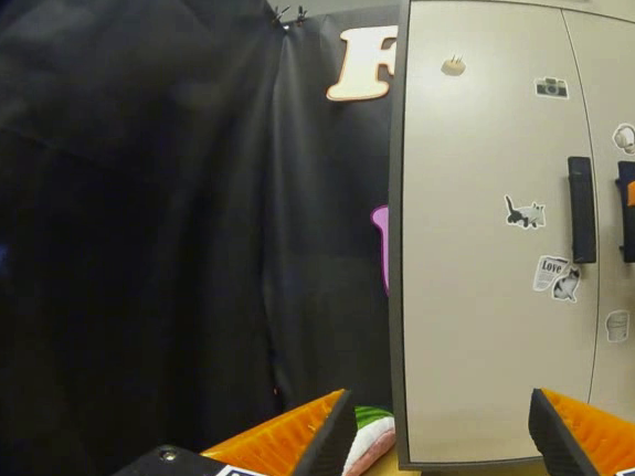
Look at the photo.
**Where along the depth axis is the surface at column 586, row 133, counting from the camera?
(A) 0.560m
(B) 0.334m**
B

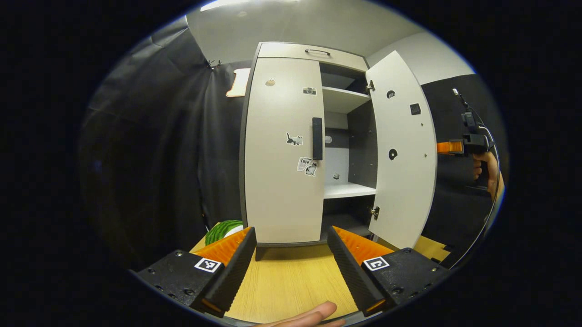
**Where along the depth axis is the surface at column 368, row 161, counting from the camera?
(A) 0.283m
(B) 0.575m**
B

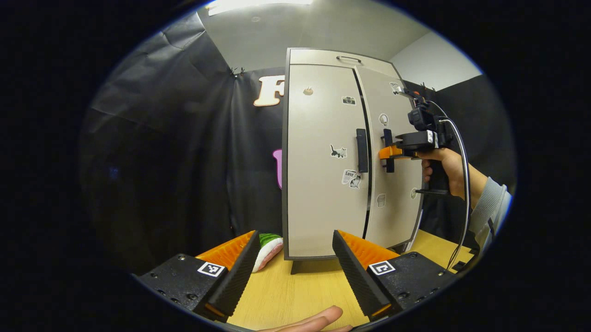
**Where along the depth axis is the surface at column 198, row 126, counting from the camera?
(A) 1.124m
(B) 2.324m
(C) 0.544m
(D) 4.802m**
C

